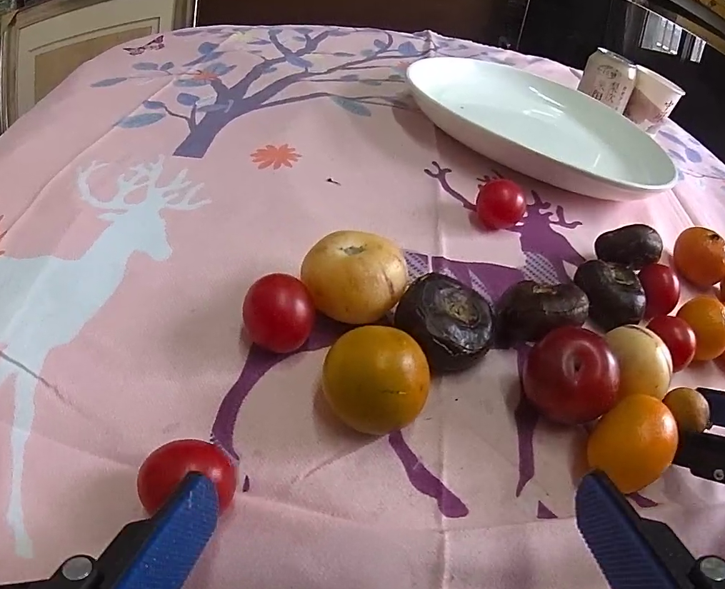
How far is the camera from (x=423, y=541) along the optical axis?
12.5 cm

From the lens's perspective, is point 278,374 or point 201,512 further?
point 278,374

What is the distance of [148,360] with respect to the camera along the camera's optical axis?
16.3 cm

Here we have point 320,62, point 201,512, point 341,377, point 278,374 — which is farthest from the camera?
point 320,62

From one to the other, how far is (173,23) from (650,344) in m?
1.233

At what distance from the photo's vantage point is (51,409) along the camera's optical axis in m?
0.140

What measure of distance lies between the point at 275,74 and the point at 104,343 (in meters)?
0.329

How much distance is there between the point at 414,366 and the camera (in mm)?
142

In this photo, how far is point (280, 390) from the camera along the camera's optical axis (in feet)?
0.534

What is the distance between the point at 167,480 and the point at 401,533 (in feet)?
0.251

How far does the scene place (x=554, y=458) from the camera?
0.152m

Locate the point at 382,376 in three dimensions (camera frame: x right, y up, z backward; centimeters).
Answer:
(0.6, -2.6, -13.6)

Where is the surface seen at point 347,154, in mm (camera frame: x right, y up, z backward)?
(-11, 95, -287)

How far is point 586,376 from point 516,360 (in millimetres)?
44

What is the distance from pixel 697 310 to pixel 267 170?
0.266 metres

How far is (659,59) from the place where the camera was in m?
1.821

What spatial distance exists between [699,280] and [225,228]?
307 millimetres

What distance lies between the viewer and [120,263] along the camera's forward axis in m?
0.198

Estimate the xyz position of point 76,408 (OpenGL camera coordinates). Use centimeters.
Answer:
(-11.4, -4.0, -14.3)

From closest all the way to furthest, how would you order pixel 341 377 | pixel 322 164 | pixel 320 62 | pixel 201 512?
pixel 201 512 < pixel 341 377 < pixel 322 164 < pixel 320 62

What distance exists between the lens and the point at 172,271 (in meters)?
0.199

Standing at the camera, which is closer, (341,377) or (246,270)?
(341,377)
